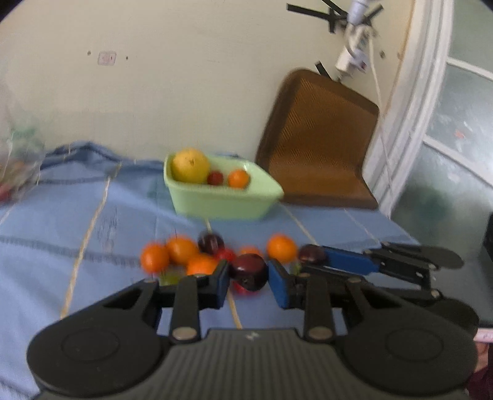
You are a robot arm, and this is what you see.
Advising a photographer using on-camera flash on two matching objects: which risks being overexposed, the dark red fruit @ (249, 271) or the big yellow fruit @ (190, 166)?
Answer:
the dark red fruit
In a depth map from this camera where larger values mean farther, would the big yellow fruit @ (190, 166) have a smaller value than the dark red fruit @ (249, 271)?
Answer:
no
